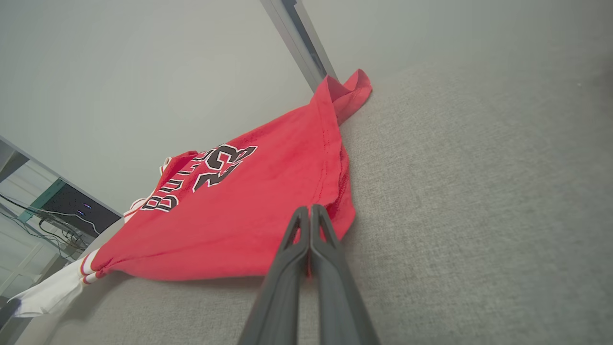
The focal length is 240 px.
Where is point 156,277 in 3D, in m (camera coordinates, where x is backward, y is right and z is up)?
(-0.215, -0.139, -0.080)

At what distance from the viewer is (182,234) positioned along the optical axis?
0.23 m

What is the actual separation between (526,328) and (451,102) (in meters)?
0.17

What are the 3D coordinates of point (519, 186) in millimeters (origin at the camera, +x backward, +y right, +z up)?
(-118, 109, 3)

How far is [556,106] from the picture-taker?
137mm

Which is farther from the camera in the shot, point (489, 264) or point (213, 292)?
point (213, 292)

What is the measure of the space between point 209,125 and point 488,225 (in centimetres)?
71.5

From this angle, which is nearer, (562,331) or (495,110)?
(562,331)

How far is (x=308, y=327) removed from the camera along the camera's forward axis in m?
0.12

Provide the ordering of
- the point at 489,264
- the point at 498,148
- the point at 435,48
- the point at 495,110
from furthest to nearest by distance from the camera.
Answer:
the point at 435,48 > the point at 495,110 > the point at 498,148 > the point at 489,264

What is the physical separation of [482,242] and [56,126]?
1.11 meters

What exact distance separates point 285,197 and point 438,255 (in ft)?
0.39

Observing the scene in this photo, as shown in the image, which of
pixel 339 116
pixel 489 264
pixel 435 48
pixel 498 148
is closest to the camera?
pixel 489 264

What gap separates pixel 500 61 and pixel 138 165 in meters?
0.98

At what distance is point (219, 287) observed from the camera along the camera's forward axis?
0.589 ft

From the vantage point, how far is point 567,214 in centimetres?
10.0

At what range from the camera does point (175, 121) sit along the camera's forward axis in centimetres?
68.8

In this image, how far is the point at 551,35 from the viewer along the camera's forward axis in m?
0.18

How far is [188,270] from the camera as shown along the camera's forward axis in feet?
0.62

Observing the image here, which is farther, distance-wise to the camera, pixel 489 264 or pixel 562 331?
pixel 489 264

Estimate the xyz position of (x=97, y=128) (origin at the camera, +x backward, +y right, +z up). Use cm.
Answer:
(-72.4, -66.0, 20.0)

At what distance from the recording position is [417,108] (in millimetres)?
209

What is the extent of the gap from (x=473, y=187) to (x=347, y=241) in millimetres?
78
